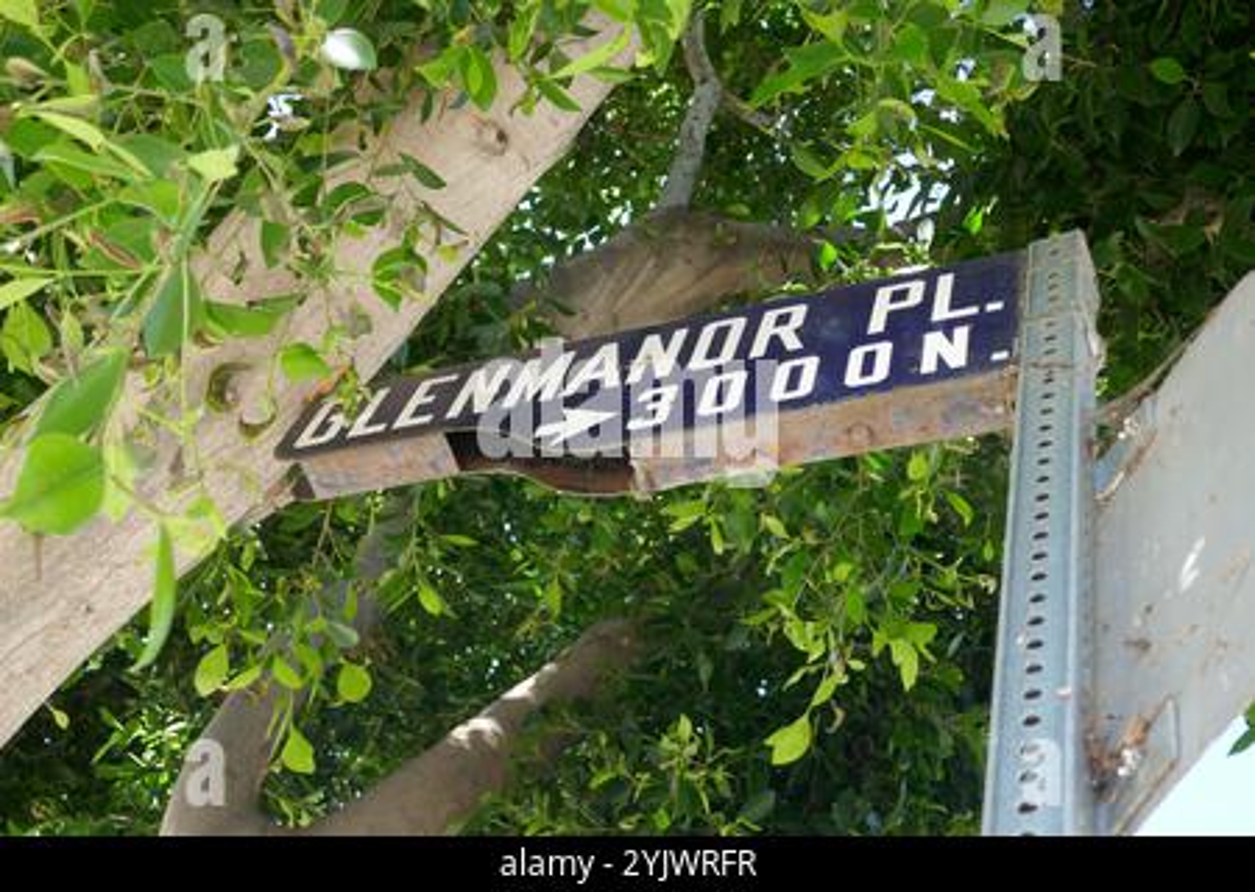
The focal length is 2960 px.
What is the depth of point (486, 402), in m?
2.143
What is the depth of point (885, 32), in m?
2.182
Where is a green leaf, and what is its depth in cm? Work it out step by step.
Position in the image: (160, 600)
Opposite edges: (149, 664), (168, 531)
Size in the image = √((168 - 149)² + (664 - 531)²) = 134 px
Actual size ≈ 7.0 cm
Distance from the camera = focal length · actual size / size in the image = 2960 · 7.0 / 134 = 154.6 cm
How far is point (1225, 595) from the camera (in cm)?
150.7
